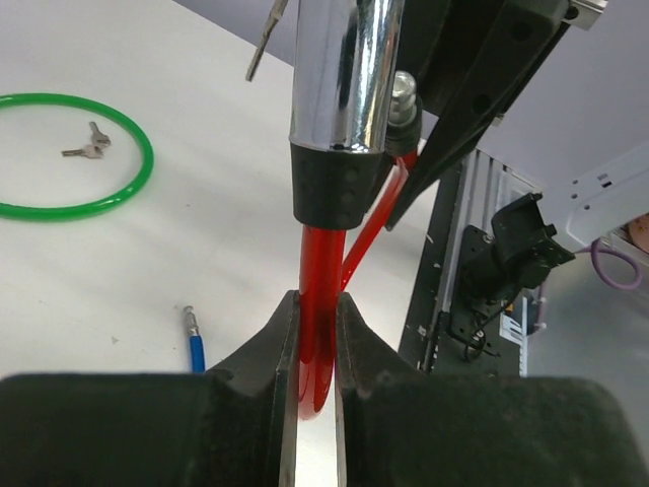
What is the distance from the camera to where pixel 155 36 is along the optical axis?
0.610m

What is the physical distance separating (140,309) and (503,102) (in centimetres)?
35.3

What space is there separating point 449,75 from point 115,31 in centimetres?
59.3

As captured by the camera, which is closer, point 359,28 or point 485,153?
point 359,28

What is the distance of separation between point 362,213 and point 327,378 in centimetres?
5.9

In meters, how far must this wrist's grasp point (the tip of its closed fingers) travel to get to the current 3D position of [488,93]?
0.115

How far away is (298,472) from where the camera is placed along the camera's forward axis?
1.159ft

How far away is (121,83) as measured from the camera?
531mm

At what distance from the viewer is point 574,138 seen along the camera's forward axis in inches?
26.36

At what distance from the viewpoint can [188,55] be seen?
2.007 feet

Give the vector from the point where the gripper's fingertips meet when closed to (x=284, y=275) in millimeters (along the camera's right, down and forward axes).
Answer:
(-45, 12, 308)

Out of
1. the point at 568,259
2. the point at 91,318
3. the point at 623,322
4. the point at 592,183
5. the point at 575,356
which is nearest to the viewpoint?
the point at 91,318

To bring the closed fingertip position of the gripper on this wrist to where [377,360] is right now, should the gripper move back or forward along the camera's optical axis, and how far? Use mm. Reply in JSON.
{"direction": "back", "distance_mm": 67}

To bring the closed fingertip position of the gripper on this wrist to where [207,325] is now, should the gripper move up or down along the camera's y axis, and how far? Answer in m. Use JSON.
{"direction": "down", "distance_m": 0.058}

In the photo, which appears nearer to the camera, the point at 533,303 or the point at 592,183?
the point at 592,183

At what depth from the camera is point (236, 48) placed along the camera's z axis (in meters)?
0.666

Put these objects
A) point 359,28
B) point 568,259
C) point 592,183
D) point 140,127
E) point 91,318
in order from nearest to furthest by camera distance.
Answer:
point 359,28 < point 91,318 < point 592,183 < point 568,259 < point 140,127

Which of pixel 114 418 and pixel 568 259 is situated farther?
pixel 568 259

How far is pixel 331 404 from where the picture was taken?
0.397 m

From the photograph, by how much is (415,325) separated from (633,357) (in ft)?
1.207

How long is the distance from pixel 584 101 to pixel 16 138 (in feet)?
2.590

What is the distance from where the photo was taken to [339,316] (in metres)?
0.114

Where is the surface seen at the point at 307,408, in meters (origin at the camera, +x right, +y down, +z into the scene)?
(-0.007, 0.054, 0.134)

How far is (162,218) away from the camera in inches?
17.44

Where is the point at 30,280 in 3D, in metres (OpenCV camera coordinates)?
(-0.275, 0.029, 0.362)

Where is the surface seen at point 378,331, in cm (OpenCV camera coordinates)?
(6.0, 9.6, 46.0)
